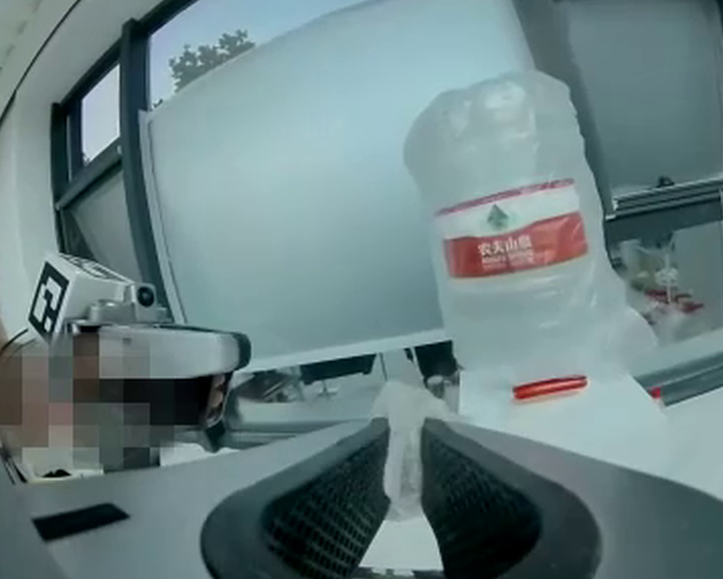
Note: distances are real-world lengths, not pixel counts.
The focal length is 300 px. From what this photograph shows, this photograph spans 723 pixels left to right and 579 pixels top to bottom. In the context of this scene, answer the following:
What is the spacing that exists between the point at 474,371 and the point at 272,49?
127.7 cm

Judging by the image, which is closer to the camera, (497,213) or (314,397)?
(497,213)

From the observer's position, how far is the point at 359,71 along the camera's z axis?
88.9cm

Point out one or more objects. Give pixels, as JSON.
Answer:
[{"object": "big water bottle", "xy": [511, 237]}]

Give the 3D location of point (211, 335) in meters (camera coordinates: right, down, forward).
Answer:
(-0.102, 0.032, 0.201)

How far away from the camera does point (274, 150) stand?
104.2 cm

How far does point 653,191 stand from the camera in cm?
63.8

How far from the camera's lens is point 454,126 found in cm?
34.1

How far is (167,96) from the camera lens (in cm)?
118.9

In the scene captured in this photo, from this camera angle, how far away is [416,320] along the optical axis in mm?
1038

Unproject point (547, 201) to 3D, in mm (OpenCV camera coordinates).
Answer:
(218, -103, 308)

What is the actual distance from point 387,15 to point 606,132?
2.736ft

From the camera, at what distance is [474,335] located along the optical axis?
0.426 meters

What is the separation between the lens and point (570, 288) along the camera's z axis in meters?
0.317

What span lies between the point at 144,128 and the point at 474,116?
1.560 meters

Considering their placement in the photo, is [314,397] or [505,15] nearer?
[505,15]

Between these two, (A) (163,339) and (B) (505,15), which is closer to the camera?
(A) (163,339)

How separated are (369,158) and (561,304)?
0.801 meters
